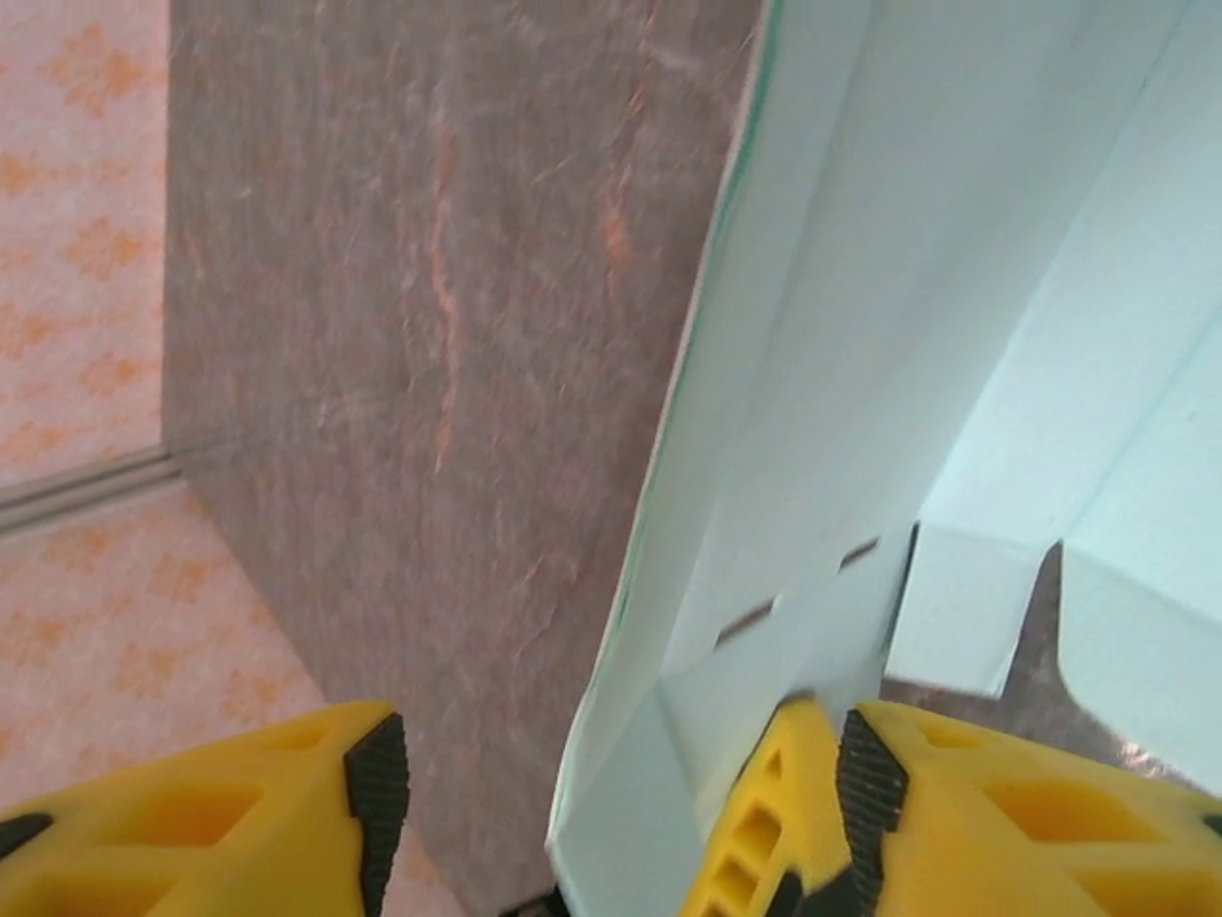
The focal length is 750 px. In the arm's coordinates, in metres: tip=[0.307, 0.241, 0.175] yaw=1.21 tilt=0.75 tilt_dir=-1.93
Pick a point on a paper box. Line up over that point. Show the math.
Paper box: at (948, 371)
Going straight down, the gripper lands at: (1016, 401)
Offset right in the image ≈ -0.009 m
Offset up in the image ≈ 0.014 m
Image right, in the arm's axes = (cos(yaw), sin(yaw)) = (cos(1.21), sin(1.21)) = (0.353, 0.936)
Image up, in the arm's axes = (-sin(yaw), cos(yaw)) = (-0.936, 0.353)
Move = offset right × image right + offset up × image up = -0.009 × (0.353, 0.936) + 0.014 × (-0.936, 0.353) = (-0.016, -0.003) m
Target = tip + move = (0.307, 0.241) + (-0.016, -0.003) = (0.291, 0.238) m
Length of the move = √((-0.016)² + (-0.003)²) = 0.016 m
Lined up to begin with (within 0.02 m)? 0.016 < 0.02, so yes
